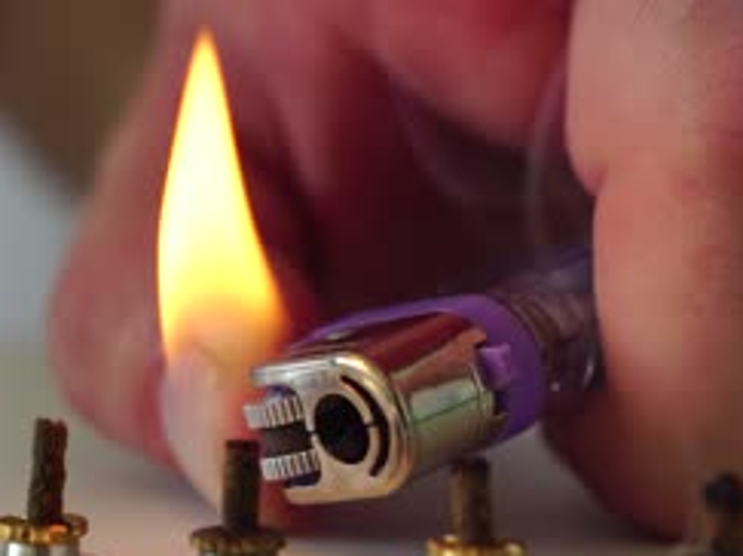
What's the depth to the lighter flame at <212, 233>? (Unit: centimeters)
25.3 cm
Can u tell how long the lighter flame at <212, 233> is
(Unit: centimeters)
2.9 cm
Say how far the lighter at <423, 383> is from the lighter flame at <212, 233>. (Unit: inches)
1.4 in
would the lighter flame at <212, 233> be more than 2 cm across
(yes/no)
no
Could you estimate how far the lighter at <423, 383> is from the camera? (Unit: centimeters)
22.4 cm
